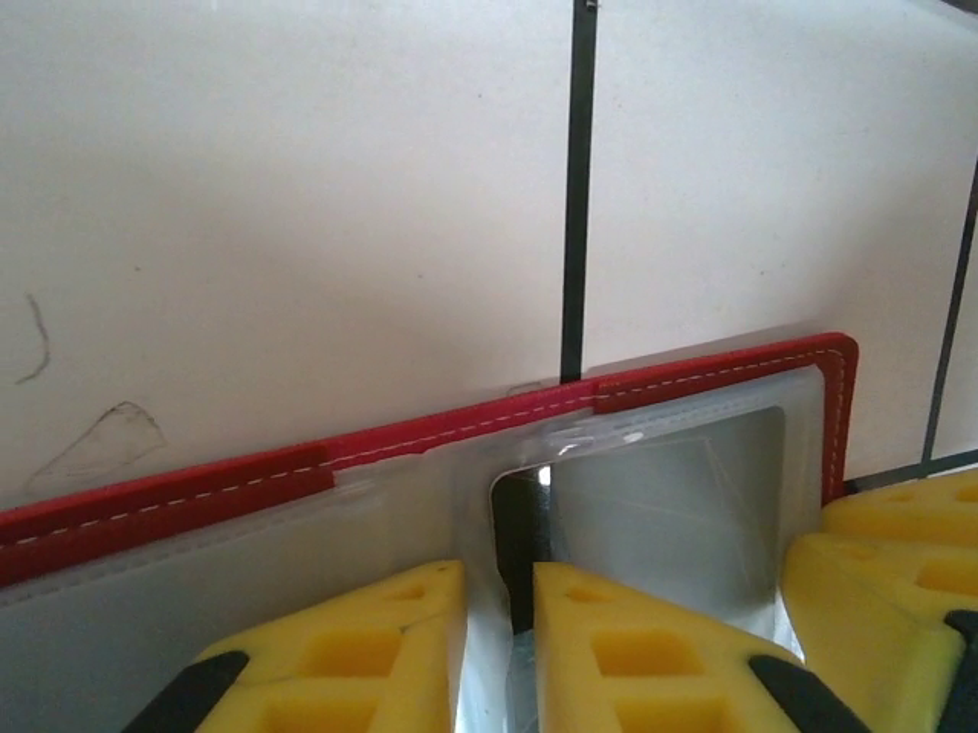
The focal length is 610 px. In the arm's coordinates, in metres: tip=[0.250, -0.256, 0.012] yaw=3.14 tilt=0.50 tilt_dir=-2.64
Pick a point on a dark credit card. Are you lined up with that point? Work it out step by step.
Dark credit card: pixel (520, 527)
Where the gripper would land: (492, 587)
Error right in the picture ≈ 0.005 m
Error up in the picture ≈ 0.010 m
Picture right, in the arm's axes = (cos(yaw), sin(yaw)) = (cos(3.14), sin(3.14)) = (-1.000, 0.002)
Picture up, in the arm's axes = (-sin(yaw), cos(yaw)) = (-0.002, -1.000)
Move = error right · picture right + error up · picture up = 0.005 · (-1.000, 0.002) + 0.010 · (-0.002, -1.000) = (-0.005, -0.010) m
Target = tip + move = (0.250, -0.256) + (-0.005, -0.010) = (0.245, -0.266) m
Length of the move = √((-0.005)² + (-0.010)²) = 0.011 m
Lined up (within 0.02 m)? 0.011 < 0.02, so yes
